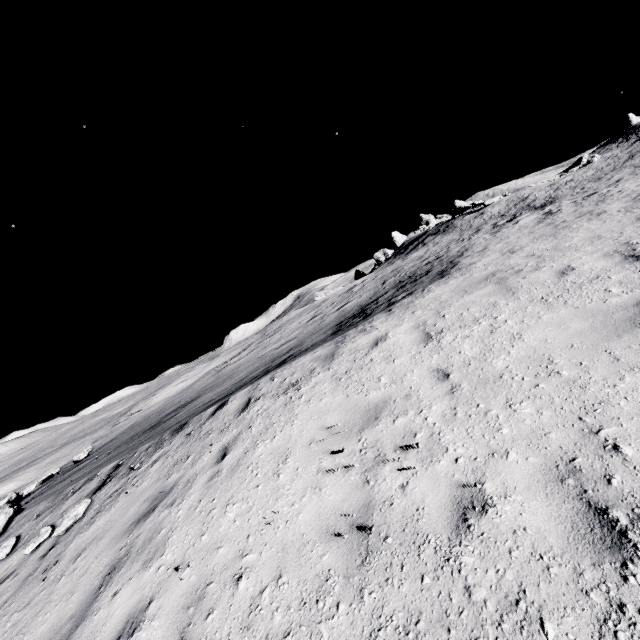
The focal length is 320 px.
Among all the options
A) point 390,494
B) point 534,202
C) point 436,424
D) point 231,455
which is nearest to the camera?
point 390,494

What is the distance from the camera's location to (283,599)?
3.20 metres

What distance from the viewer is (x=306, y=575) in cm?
332

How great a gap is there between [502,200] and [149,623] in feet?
111

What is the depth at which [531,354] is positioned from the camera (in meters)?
4.82

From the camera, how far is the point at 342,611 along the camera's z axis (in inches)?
114

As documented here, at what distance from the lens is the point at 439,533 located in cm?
312

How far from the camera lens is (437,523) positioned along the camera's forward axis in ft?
10.6

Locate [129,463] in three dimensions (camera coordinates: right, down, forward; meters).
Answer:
(-4.62, 3.48, 7.76)

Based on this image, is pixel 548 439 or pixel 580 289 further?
pixel 580 289

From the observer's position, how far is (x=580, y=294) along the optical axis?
5652 mm

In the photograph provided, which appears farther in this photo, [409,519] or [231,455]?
[231,455]

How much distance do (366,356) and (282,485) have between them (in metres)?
3.17

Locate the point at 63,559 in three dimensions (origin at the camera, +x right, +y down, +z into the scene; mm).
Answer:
(-4553, 4251, 5680)

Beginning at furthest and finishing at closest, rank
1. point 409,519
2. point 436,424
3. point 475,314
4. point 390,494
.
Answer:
point 475,314, point 436,424, point 390,494, point 409,519

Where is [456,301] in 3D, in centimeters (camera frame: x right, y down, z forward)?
(325, -44, 762)

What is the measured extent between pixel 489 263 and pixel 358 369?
6267mm

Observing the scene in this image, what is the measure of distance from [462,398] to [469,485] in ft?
4.80

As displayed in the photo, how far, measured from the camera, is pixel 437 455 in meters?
3.96

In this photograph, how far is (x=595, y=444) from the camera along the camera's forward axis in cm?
320

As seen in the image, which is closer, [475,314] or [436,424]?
[436,424]

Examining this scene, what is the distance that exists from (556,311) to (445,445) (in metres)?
3.36

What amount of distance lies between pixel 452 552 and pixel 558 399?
7.39 ft
